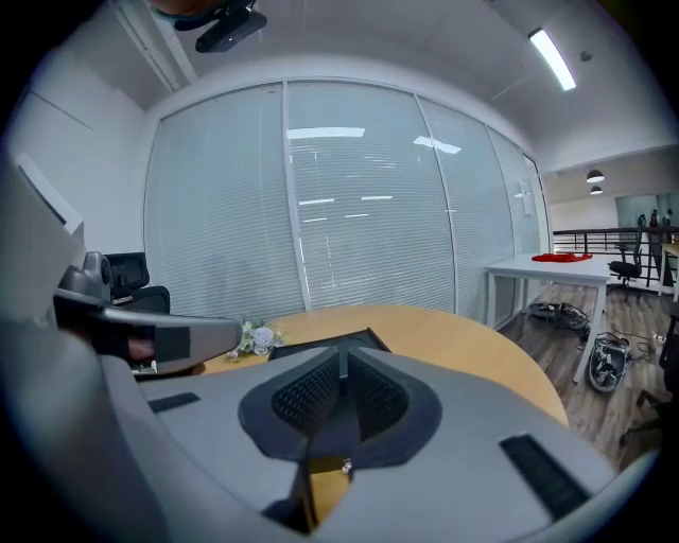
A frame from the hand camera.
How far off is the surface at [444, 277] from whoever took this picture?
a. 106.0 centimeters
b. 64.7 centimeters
a. 106.0 centimeters

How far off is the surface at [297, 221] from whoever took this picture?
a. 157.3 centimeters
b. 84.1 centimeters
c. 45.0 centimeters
b. 84.1 centimeters

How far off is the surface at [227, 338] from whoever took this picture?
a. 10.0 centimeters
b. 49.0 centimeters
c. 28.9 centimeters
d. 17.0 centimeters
a. 10.0 centimeters

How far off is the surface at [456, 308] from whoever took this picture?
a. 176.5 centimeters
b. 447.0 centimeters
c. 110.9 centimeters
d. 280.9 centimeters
c. 110.9 centimeters

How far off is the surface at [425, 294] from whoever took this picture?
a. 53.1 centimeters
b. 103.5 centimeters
b. 103.5 centimeters

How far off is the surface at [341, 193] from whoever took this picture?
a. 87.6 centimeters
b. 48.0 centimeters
a. 87.6 centimeters

